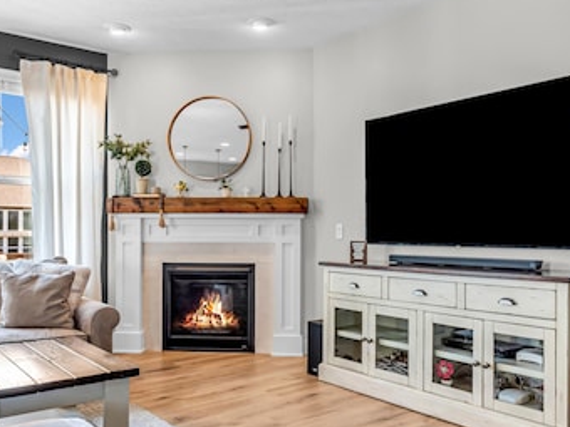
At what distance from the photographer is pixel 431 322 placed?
10.4ft

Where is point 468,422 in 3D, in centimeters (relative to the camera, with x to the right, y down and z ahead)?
(96, 110, 289)

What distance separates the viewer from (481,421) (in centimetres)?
283

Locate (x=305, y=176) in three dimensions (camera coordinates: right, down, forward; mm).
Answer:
(182, -305, 4852)

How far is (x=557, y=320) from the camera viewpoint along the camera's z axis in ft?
8.52

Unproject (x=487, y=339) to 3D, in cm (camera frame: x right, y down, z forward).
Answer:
(104, 65, 288)

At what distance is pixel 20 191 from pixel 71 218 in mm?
458

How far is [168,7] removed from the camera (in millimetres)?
4052

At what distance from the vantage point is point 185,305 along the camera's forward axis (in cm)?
492

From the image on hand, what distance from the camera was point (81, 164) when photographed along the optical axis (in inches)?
189

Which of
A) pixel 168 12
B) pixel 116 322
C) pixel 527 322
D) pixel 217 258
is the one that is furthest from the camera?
pixel 217 258

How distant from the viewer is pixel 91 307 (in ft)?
11.7

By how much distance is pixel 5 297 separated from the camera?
3.56 meters

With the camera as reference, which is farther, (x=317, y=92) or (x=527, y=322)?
(x=317, y=92)

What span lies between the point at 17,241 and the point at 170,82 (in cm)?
185

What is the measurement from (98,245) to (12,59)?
1.62 metres

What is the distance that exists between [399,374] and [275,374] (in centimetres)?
103

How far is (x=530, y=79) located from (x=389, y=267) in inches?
53.1

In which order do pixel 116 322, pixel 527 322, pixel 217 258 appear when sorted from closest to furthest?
pixel 527 322 < pixel 116 322 < pixel 217 258

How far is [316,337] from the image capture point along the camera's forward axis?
13.2 feet

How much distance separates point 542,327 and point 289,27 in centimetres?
289

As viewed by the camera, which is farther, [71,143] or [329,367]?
[71,143]
